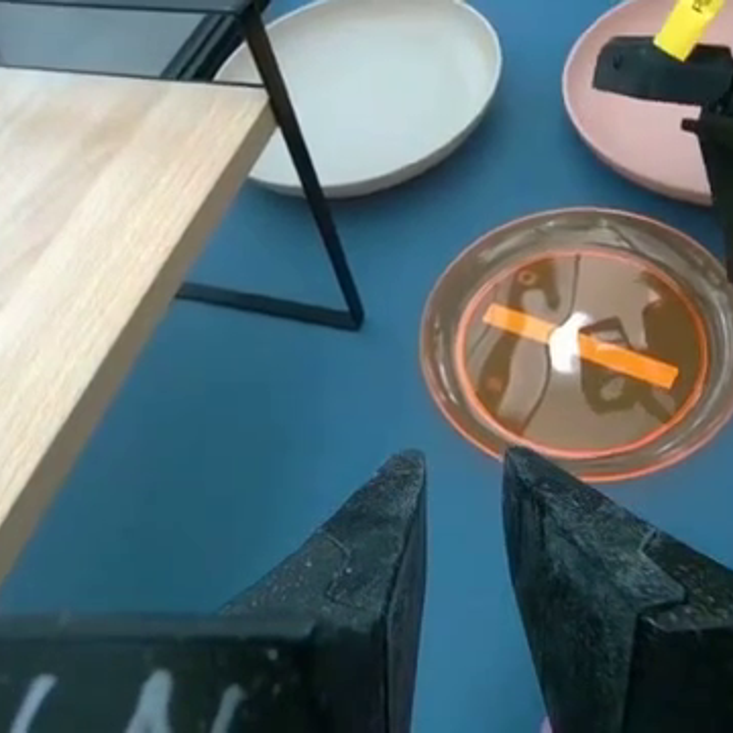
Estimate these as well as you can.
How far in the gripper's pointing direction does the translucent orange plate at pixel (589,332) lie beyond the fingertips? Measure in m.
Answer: About 0.222 m, forward only.
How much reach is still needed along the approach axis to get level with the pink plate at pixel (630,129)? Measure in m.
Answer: About 0.323 m along the axis.
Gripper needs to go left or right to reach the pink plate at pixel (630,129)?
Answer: Right for the pink plate at pixel (630,129).
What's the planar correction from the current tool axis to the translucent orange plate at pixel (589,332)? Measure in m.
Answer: Shift 0.081 m to the right and 0.038 m down.
